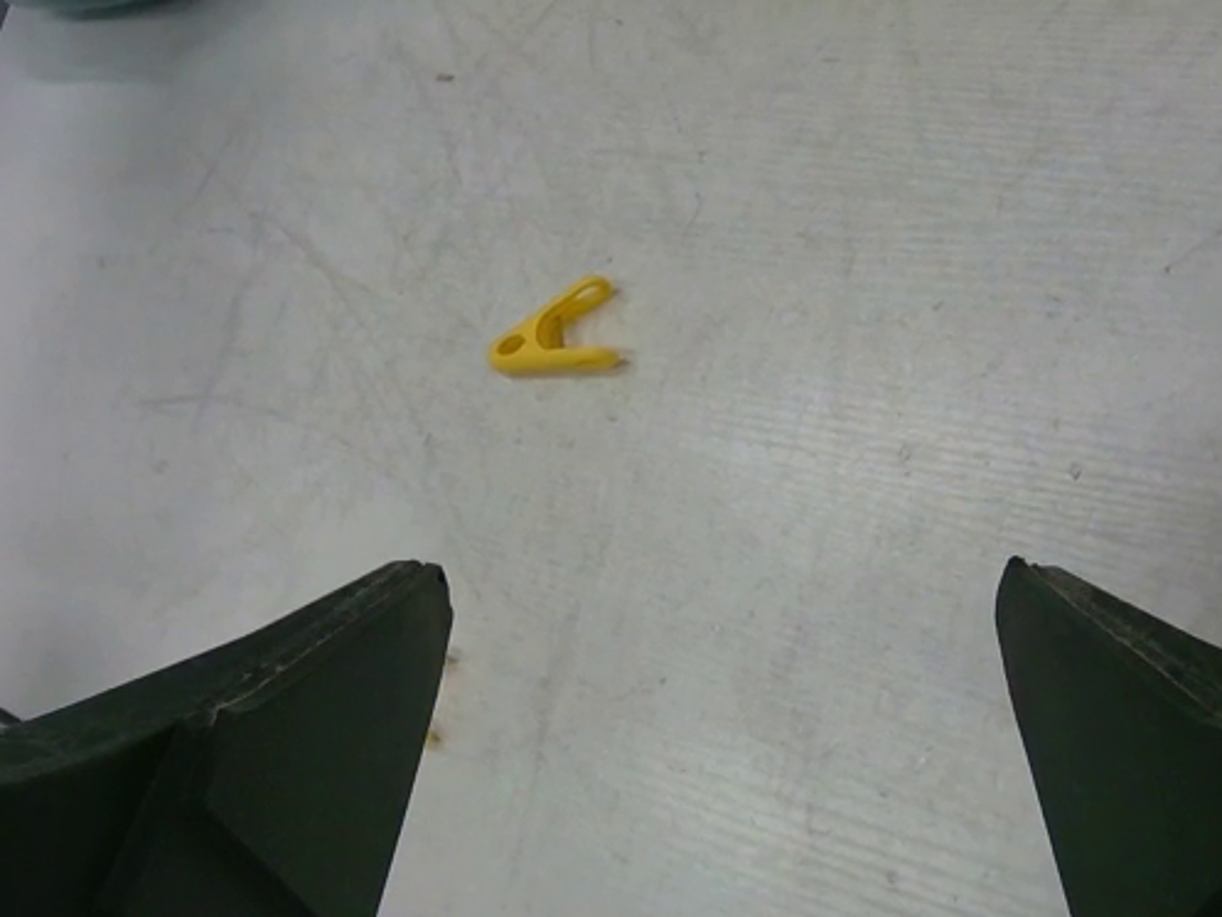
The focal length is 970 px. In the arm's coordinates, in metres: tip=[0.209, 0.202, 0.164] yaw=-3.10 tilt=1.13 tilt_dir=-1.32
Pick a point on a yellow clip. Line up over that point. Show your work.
Yellow clip: at (534, 347)
Going straight down, the gripper lands at: (936, 616)
Offset right in the image ≈ -0.145 m
Offset up in the image ≈ 0.102 m
Image right, in the arm's axes = (cos(yaw), sin(yaw)) = (cos(-3.10), sin(-3.10)) = (-0.999, -0.042)
Image up, in the arm's axes = (-sin(yaw), cos(yaw)) = (0.042, -0.999)
Move = offset right × image right + offset up × image up = -0.145 × (-0.999, -0.042) + 0.102 × (0.042, -0.999) = (0.149, -0.096) m
Goal = tip + move = (0.209, 0.202) + (0.149, -0.096) = (0.358, 0.106) m
Distance to move = √(0.149² + (-0.096)²) = 0.177 m
Already lined up (within 0.02 m)? 0.177 ≥ 0.02, so no
